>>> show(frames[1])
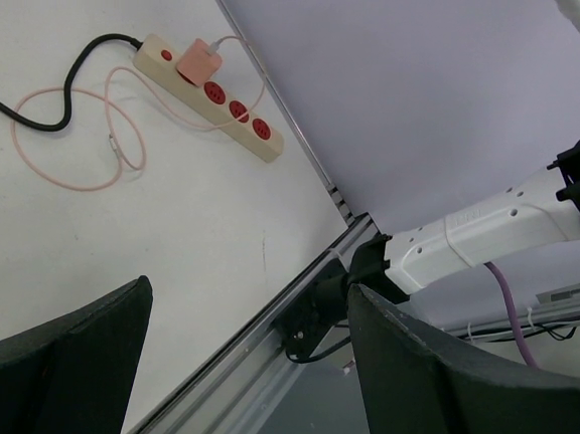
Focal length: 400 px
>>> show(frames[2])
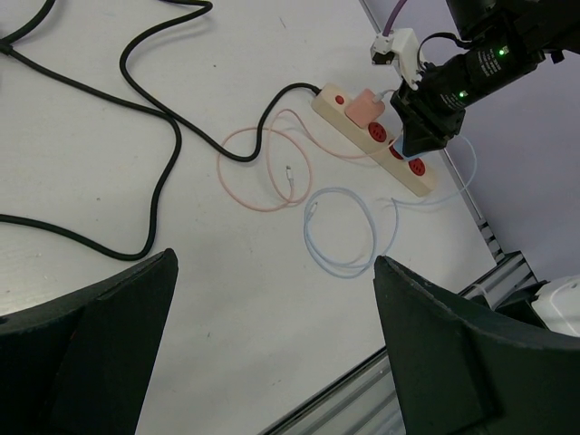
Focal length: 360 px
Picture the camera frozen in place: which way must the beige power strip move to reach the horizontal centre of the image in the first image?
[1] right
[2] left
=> 1
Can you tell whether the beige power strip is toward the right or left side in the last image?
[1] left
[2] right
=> 2
